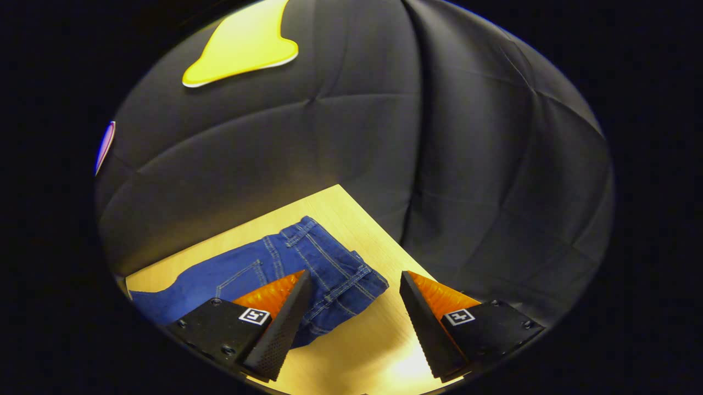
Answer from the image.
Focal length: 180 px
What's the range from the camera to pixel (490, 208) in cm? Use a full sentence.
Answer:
From the viewpoint of this photo, pixel (490, 208) is 34.1 cm away.
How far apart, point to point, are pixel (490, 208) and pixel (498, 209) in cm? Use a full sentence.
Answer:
In the real scene, pixel (490, 208) and pixel (498, 209) are separated by 2.6 cm, point to point.
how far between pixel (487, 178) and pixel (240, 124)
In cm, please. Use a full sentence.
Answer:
The straight-line distance between pixel (487, 178) and pixel (240, 124) is 46.9 cm.
